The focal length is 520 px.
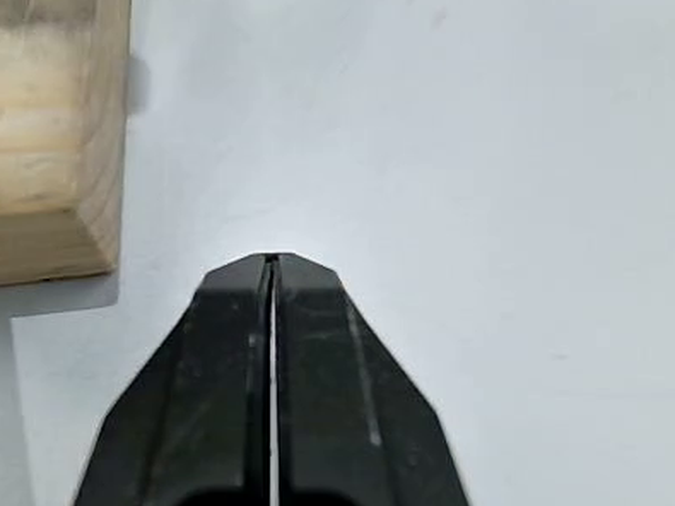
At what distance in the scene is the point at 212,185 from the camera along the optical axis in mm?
118

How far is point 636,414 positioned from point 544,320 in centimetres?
2.1

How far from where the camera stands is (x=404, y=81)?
13.7 centimetres

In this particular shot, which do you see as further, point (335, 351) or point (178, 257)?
point (178, 257)

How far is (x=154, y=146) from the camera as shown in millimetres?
121

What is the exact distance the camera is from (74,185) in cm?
8.9

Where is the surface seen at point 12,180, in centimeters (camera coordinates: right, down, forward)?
(-6.0, -1.3, 8.8)

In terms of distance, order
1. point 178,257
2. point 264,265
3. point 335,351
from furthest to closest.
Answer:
point 178,257
point 264,265
point 335,351

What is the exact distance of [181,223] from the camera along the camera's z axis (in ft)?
0.371

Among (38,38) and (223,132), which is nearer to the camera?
(38,38)

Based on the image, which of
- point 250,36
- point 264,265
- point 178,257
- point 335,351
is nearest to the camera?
point 335,351

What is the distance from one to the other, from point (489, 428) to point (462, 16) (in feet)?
0.360

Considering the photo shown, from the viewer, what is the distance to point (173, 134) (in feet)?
0.405

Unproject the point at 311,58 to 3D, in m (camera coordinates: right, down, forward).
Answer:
(-0.007, -0.053, 0.139)

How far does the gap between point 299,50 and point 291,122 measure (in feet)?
0.085

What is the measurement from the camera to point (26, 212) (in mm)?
86

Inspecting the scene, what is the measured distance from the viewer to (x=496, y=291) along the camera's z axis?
0.111m

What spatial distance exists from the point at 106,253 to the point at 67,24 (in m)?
0.051

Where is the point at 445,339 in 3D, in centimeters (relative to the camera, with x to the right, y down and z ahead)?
(2.1, 1.7, 10.6)

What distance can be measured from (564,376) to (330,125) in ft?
0.243

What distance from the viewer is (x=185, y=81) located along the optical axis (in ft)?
0.433

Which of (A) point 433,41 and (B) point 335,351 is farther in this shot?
(A) point 433,41

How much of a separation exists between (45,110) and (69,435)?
0.209ft
